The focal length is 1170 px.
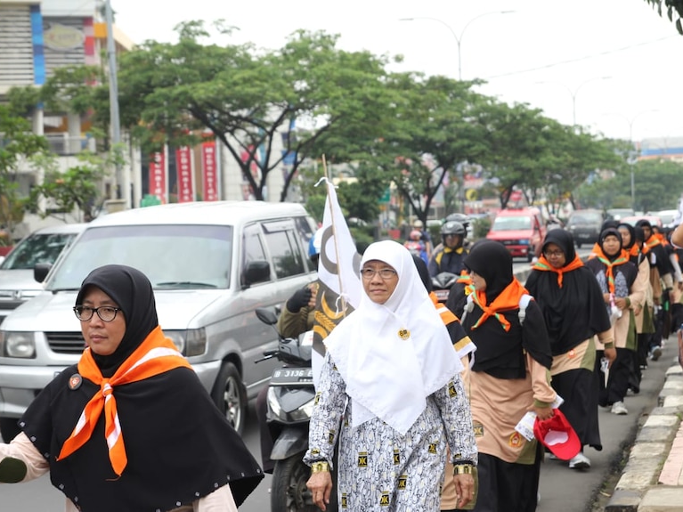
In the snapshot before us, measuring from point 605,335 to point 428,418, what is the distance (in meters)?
3.60

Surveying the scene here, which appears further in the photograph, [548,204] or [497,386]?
[548,204]

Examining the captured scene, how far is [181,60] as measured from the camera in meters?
28.0

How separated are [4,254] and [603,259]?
2154cm

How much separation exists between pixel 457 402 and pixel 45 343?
4942 millimetres

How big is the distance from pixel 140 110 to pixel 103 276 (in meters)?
25.8

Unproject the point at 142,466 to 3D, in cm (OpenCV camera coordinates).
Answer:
(-56, 60, 330)

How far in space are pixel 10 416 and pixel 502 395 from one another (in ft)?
13.7

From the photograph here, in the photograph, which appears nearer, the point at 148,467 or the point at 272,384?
the point at 148,467

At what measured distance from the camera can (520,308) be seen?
6.14m

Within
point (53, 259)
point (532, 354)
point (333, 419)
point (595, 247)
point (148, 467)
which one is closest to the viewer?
point (148, 467)

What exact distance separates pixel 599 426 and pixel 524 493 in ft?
12.8

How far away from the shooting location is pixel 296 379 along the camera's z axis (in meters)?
6.11

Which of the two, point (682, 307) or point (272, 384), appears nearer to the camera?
point (272, 384)

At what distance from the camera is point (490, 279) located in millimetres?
6135

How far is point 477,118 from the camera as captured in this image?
44408 mm

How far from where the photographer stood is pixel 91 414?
3.26 m

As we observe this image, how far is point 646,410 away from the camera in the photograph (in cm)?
1092

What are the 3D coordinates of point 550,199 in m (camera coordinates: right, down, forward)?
(12.57, -3.37, 70.22)

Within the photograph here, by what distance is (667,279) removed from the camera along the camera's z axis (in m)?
14.3

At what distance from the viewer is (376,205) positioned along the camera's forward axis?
3548 cm

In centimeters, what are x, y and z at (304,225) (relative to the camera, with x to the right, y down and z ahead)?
(-34, -28, 1096)

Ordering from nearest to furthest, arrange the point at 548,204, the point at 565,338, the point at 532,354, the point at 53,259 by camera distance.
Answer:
the point at 532,354 < the point at 565,338 < the point at 53,259 < the point at 548,204
